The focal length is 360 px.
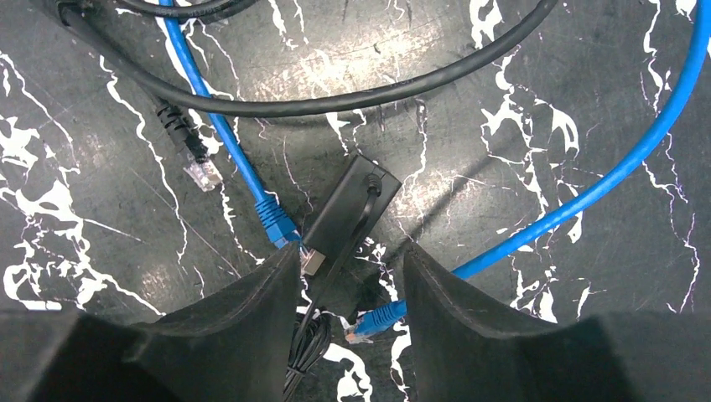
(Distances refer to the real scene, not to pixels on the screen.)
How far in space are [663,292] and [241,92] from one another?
0.278 m

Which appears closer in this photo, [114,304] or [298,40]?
[298,40]

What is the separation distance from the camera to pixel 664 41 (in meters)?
0.191

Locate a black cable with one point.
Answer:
[204,174]

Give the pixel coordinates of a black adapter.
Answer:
(348, 213)

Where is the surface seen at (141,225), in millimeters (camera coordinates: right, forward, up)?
(-117, 197, -11)

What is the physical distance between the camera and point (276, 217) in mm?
183

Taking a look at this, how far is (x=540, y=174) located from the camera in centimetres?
20.4

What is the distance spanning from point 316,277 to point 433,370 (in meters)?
0.115

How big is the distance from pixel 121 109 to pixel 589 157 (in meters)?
0.252

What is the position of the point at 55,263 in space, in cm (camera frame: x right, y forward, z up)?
(-16.6, 19.9, -3.2)

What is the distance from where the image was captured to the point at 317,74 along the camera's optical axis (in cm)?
18.5

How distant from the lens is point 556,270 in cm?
21.7

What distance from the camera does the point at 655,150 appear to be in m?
0.204

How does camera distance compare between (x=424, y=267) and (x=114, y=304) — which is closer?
(x=424, y=267)

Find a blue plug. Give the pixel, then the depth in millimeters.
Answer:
[376, 318], 190 millimeters

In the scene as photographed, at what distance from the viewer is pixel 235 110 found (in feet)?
0.462

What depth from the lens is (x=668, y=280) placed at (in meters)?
0.223

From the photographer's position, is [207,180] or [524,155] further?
[524,155]

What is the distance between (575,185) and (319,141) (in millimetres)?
147
